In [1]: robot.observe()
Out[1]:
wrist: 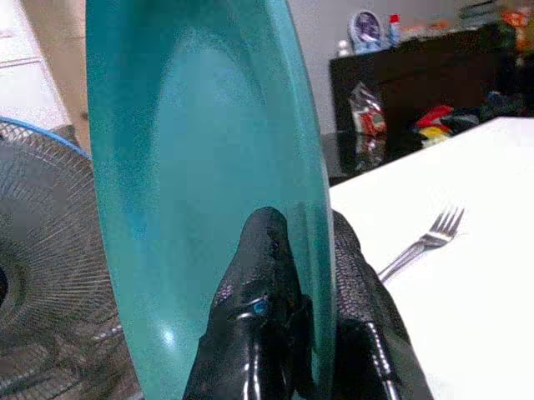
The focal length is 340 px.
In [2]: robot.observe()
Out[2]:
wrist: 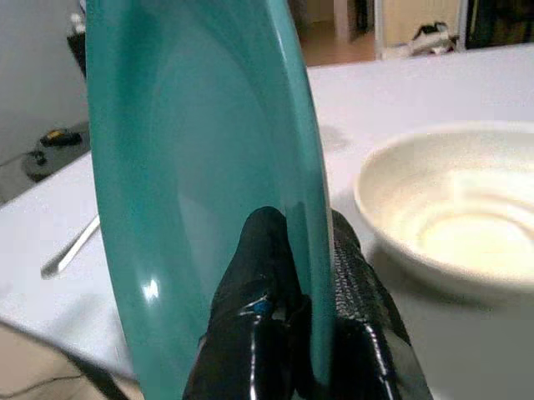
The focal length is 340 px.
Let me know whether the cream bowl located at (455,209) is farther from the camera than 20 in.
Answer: no
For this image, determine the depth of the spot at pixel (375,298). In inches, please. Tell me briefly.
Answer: Maybe 2.4 in.
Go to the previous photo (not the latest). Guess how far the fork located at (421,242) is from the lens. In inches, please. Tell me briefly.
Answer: 15.0 in, roughly.
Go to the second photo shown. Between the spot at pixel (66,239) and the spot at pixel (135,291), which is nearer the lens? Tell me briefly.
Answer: That would be the spot at pixel (135,291).
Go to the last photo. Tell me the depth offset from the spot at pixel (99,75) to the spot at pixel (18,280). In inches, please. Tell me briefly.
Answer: Close to 6.4 in.
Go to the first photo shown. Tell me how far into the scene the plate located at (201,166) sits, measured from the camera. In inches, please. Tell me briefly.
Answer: That's 5.6 in.
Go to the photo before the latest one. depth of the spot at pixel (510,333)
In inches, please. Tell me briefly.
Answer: Roughly 9.9 in from the viewpoint.
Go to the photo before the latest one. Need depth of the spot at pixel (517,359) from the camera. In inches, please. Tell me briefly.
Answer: Depth: 9.1 in.
